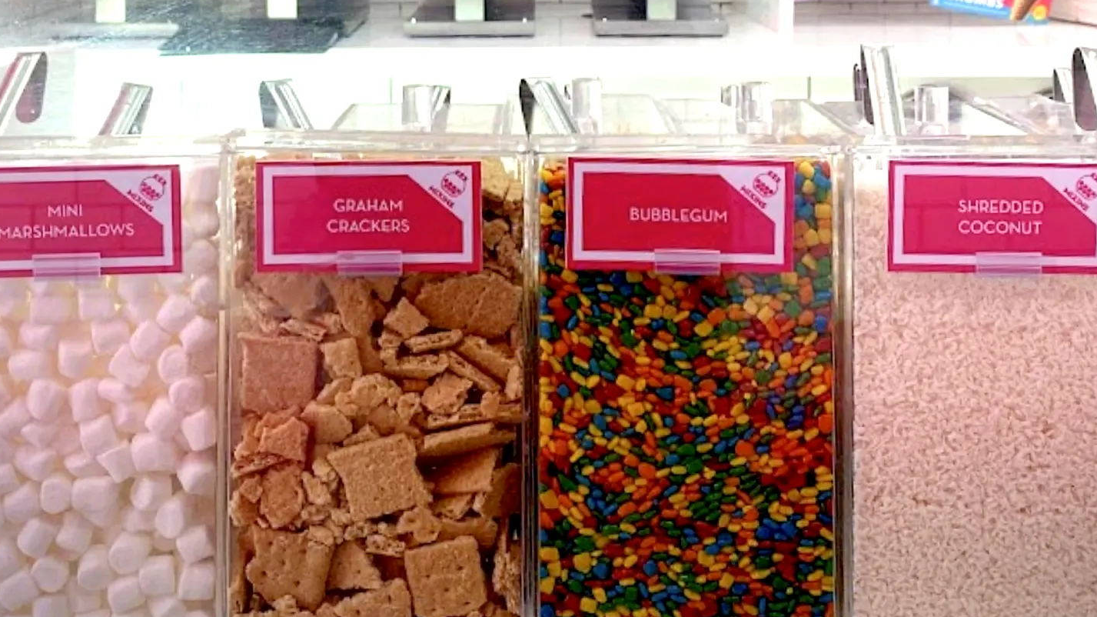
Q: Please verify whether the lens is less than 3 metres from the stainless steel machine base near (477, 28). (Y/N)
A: N.
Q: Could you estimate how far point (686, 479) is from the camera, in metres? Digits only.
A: 2.697
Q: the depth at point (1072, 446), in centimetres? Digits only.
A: 269.5
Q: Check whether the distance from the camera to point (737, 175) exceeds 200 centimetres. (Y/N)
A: Y.
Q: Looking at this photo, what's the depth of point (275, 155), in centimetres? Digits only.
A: 270.1
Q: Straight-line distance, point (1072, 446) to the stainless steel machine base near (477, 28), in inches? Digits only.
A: 87.6
